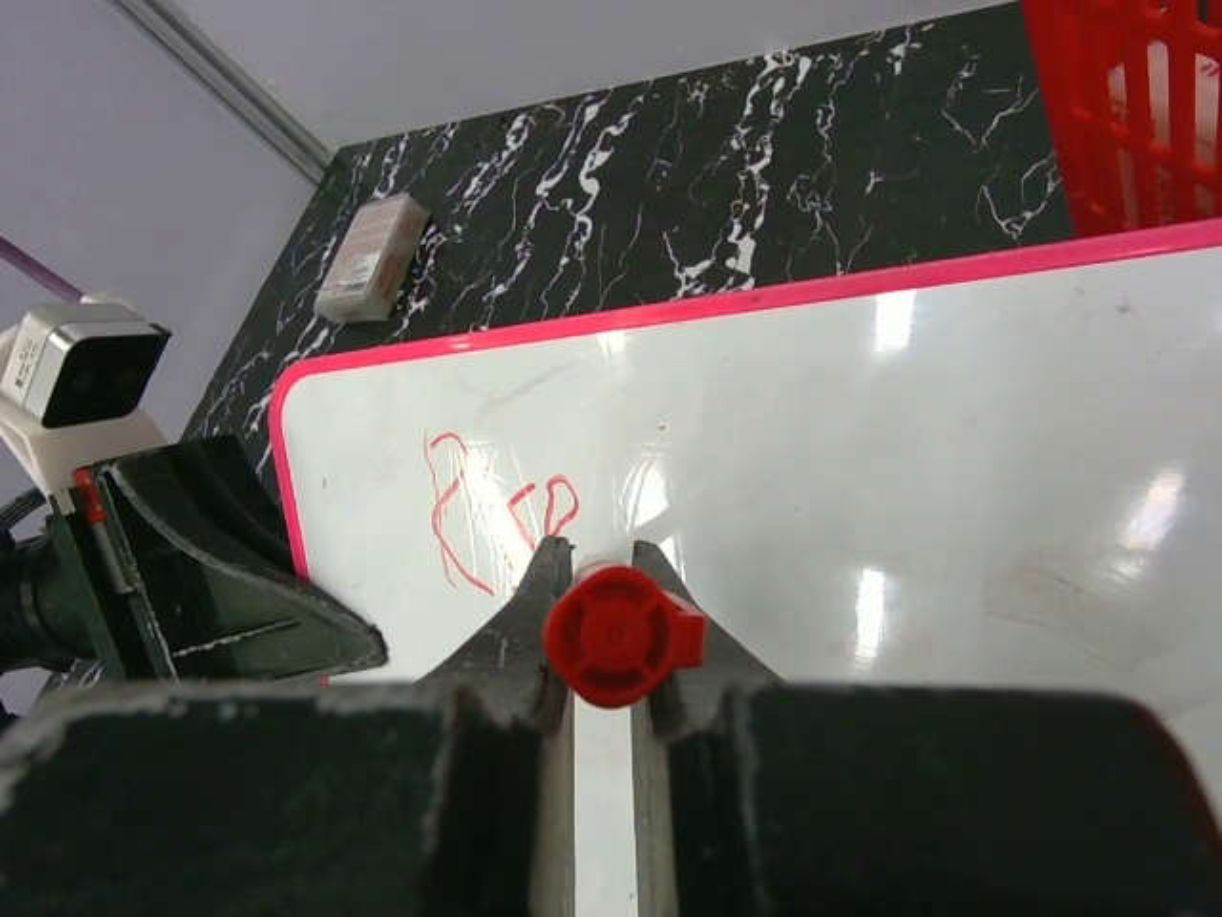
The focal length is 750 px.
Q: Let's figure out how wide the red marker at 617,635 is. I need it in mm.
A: 14mm
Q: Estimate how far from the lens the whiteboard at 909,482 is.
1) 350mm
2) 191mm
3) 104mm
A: 2
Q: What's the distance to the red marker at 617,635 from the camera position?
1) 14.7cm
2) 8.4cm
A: 2
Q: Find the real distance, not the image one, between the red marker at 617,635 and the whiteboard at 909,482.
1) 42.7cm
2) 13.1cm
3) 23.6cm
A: 2
